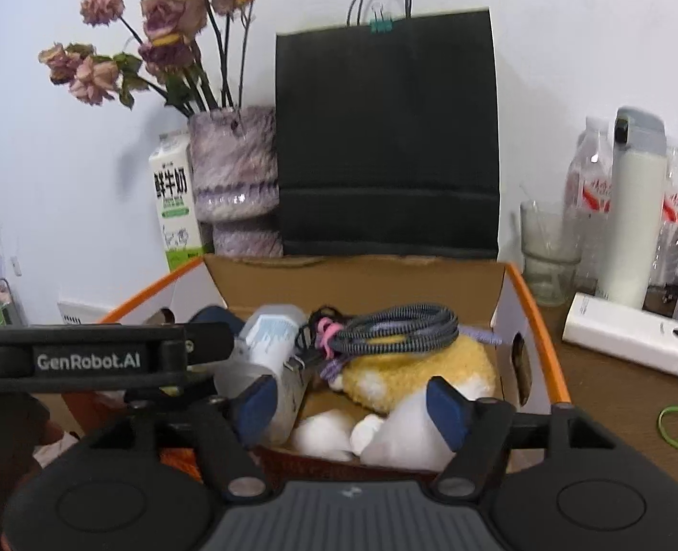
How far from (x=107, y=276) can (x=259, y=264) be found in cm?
65.7

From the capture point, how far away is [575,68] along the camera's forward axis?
0.332 m

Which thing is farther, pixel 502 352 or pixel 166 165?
pixel 166 165

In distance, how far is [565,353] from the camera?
0.274 metres

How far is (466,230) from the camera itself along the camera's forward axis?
14.11 inches

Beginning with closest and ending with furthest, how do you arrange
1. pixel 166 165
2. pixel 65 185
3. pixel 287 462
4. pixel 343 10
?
pixel 287 462, pixel 343 10, pixel 166 165, pixel 65 185

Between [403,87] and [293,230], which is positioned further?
[293,230]

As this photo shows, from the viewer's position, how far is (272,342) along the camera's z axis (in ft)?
0.703

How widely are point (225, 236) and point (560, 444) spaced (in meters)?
0.460

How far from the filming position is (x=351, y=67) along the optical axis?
1.133 feet

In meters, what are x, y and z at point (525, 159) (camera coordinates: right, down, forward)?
(0.244, -0.158, 0.408)

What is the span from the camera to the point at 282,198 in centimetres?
41.9

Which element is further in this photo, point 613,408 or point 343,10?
point 343,10

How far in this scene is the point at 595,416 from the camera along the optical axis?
197mm

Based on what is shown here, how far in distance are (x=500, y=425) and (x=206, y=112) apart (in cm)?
44.8

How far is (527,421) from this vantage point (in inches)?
3.14

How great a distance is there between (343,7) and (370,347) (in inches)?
18.22

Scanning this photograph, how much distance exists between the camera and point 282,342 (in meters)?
0.218

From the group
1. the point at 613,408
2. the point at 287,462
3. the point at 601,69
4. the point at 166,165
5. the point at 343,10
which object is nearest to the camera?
the point at 287,462

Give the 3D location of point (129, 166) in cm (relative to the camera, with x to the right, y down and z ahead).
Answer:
(-43.4, -23.1, 62.4)

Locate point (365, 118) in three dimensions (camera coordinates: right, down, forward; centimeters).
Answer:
(2.7, -17.1, 36.0)

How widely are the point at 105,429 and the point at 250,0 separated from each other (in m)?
0.345

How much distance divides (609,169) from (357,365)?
1.262 feet
